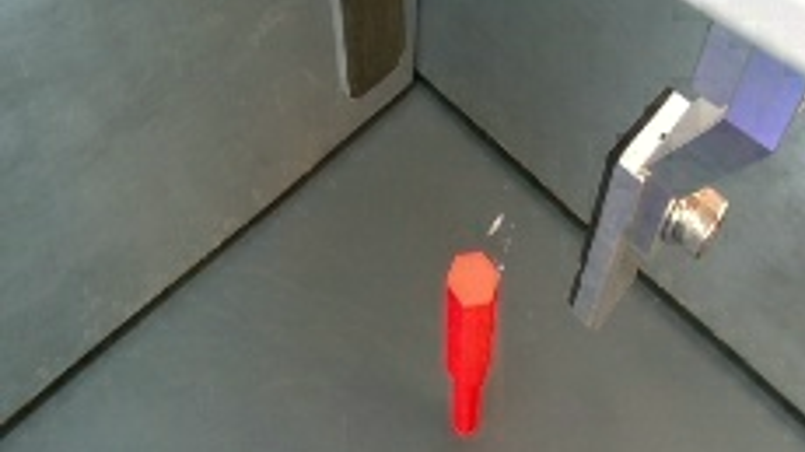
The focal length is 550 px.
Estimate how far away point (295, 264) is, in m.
0.362
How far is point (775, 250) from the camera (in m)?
0.309
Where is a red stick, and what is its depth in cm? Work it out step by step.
Location: (467, 338)
Opposite edges: (446, 343), (495, 343)
Apparent size = 495 − 446 = 49 px
Actual size ≈ 2.2 cm
Distance from the camera = focal length × actual size / apparent size = 550 × 2.2 / 49 = 24.7 cm
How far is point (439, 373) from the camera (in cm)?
32.5
